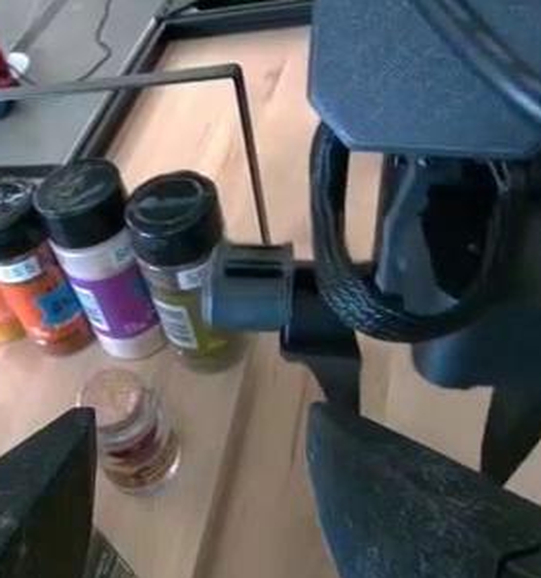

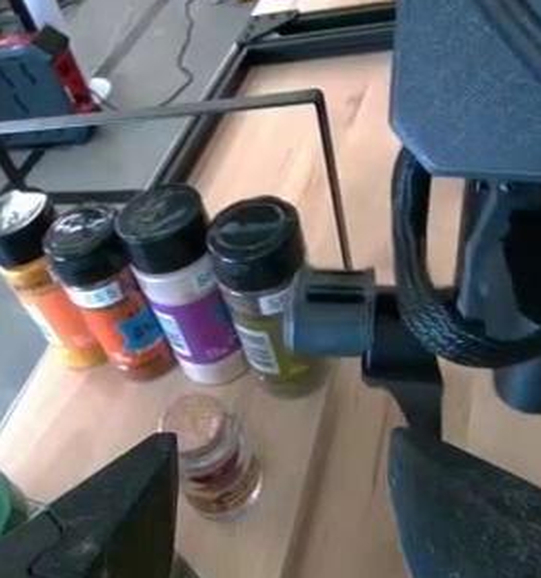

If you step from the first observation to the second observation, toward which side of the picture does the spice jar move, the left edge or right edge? right edge
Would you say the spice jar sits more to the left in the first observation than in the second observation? yes
